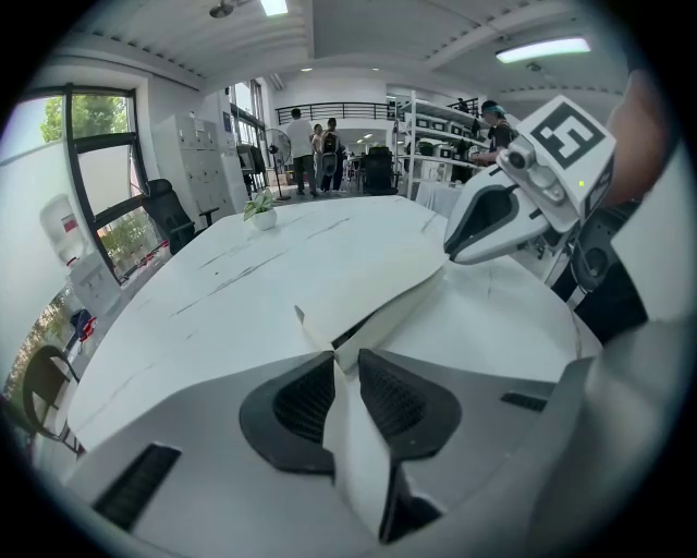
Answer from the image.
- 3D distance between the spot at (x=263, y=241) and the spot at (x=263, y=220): 7 cm
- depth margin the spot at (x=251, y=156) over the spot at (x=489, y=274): 292 cm
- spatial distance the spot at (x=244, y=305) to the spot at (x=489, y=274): 33 cm
